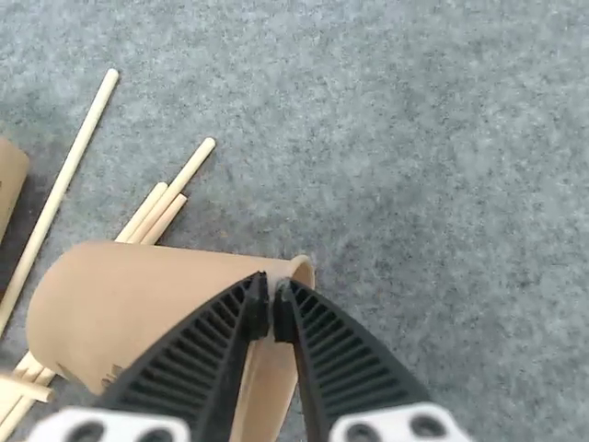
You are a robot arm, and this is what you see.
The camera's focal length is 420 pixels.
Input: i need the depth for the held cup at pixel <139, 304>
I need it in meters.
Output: roughly 0.140 meters
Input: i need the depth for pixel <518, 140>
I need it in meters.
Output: roughly 0.194 meters
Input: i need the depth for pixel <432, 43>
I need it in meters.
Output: roughly 0.212 meters
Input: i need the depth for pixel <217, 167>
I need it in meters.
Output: roughly 0.207 meters
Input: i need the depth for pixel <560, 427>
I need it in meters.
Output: roughly 0.163 meters
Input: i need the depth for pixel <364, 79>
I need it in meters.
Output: roughly 0.211 meters
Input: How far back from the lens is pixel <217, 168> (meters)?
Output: roughly 0.207 meters
